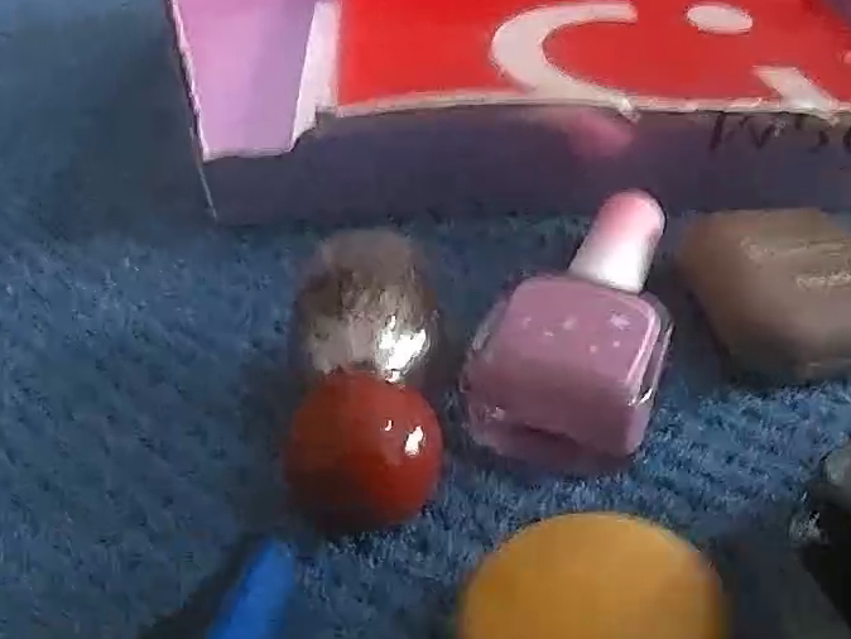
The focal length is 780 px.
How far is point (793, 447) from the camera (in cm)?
15.4
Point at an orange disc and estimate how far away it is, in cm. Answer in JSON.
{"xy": [591, 627], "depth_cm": 10.6}
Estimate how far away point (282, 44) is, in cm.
30.3
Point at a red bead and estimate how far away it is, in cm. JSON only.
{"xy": [366, 438], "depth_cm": 12.8}
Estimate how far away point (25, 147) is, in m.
0.239
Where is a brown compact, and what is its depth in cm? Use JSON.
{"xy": [801, 302], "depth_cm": 16.8}
